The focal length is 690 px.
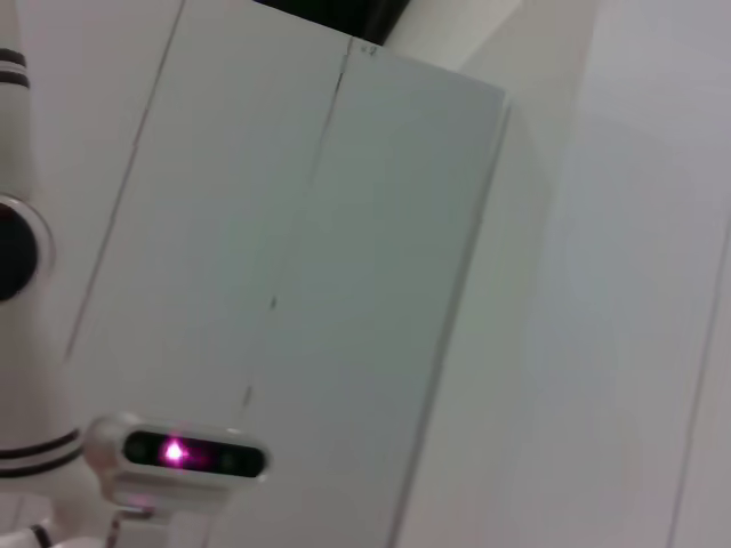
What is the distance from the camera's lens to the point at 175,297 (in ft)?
4.892

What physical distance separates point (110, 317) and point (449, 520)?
2.680ft

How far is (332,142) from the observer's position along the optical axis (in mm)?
1527

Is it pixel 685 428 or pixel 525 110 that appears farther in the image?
pixel 525 110

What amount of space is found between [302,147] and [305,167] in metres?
0.044

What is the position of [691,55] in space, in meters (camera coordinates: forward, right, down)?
(0.843, 0.384, -0.268)

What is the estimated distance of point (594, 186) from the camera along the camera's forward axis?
3.184ft

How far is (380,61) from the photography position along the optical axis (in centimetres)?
155.0

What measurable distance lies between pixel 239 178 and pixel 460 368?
2.056 feet

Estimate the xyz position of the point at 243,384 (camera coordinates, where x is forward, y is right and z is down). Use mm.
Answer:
(1495, -279, 231)

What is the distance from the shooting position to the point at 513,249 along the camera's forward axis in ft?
4.242

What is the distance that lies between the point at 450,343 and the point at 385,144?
1.514 ft

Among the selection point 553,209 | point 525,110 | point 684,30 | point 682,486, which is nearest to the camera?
point 682,486

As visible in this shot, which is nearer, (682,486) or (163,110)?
(682,486)

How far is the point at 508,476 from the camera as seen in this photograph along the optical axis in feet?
3.251

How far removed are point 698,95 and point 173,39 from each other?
1.125 meters

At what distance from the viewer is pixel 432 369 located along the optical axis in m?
1.508

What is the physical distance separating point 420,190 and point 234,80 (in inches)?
18.64

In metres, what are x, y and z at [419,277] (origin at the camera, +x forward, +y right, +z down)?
(1.520, 0.103, 0.002)

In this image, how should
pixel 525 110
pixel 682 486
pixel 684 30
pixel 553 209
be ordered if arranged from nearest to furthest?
pixel 682 486 → pixel 684 30 → pixel 553 209 → pixel 525 110

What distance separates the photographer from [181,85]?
1.514 meters

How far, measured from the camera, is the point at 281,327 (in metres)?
1.501

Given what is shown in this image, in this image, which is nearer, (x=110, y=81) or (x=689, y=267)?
(x=689, y=267)
